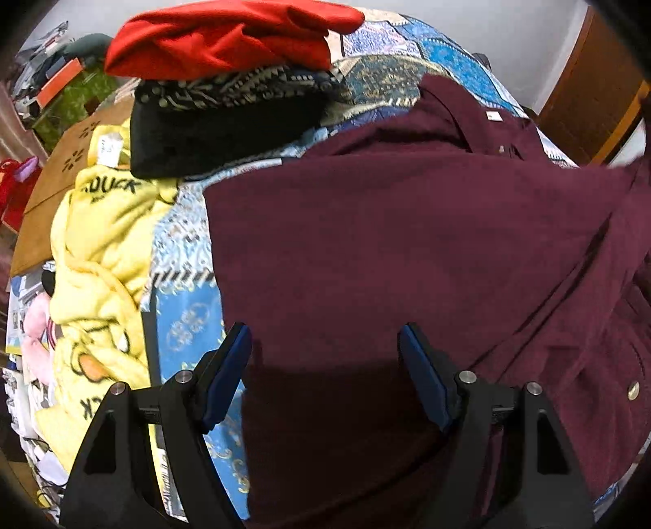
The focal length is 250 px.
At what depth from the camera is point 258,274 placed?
156 millimetres

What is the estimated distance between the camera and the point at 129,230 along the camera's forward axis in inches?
7.79

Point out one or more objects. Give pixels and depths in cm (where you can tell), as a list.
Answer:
- bed (182, 320): 16.6 cm
- yellow robe (102, 261)
- wooden board (52, 190)
- maroon shirt (387, 244): 15.1 cm

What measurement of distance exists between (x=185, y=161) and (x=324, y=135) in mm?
161

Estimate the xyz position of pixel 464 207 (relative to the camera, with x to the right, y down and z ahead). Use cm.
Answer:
(9.4, -3.7, 15.0)

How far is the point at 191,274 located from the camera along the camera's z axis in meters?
0.177

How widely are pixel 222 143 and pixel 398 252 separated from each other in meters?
0.223

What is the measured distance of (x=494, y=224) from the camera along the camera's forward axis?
14.4cm

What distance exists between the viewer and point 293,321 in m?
0.143

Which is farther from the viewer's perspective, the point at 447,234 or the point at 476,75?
the point at 476,75

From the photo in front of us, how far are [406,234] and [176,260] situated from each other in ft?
0.576

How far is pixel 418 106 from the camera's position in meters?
0.198

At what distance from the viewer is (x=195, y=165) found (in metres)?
0.244

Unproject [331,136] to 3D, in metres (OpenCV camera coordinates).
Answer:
(0.005, -0.114, 0.207)

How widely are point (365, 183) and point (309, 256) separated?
6.2 cm

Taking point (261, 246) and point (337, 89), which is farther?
point (337, 89)

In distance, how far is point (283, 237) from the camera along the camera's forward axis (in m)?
0.158
